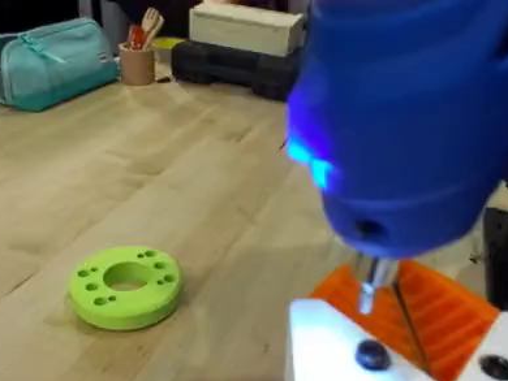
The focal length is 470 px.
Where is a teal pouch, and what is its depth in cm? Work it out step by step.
Pixel: (47, 64)
Endpoints: (42, 27), (58, 102)
Size in pixels = √((58 - 42)² + (102 - 27)²) = 77 px
Physical size ≈ 11.0 cm
Depth = focal length × physical size / size in pixels = 470 × 11.0 / 77 = 67.1 cm
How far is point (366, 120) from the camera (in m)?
0.079
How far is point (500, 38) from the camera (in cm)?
7.1
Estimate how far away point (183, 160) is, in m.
0.612
